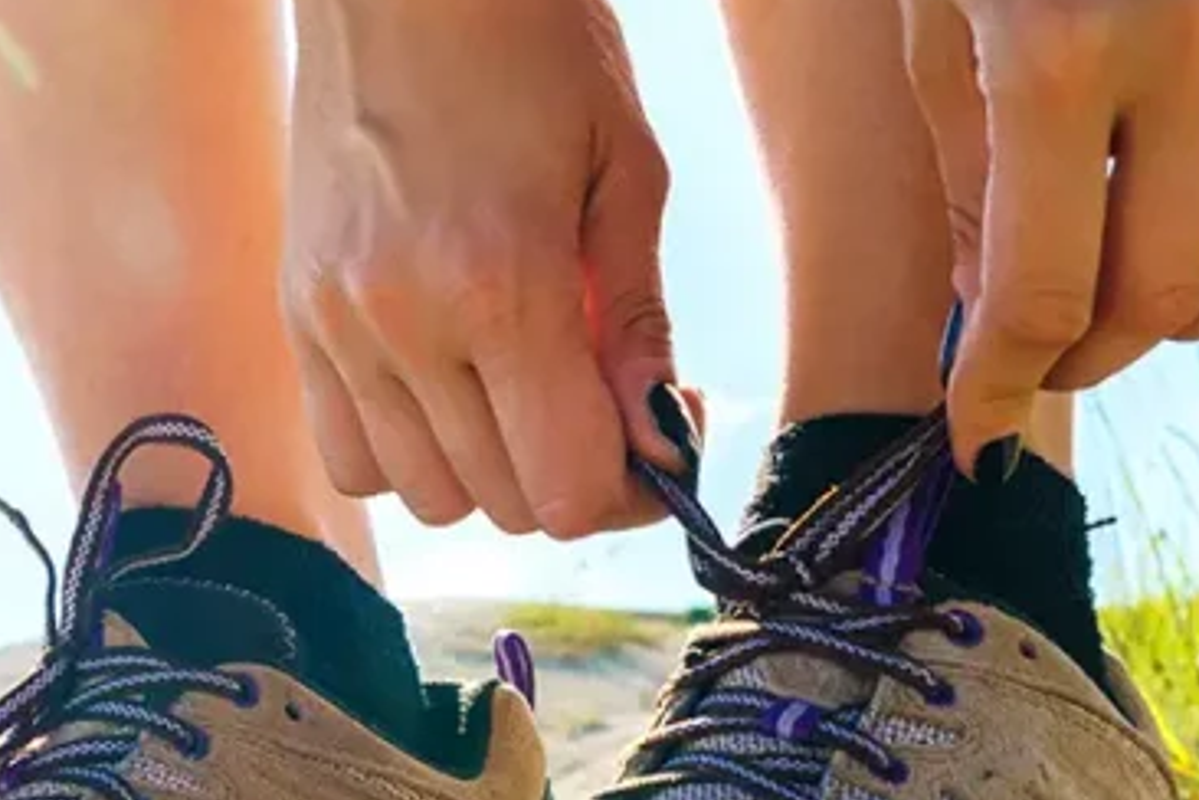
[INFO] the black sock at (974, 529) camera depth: 735 mm
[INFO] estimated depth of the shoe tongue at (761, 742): 717 mm
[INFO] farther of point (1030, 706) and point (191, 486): point (191, 486)
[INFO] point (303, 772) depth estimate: 804 mm
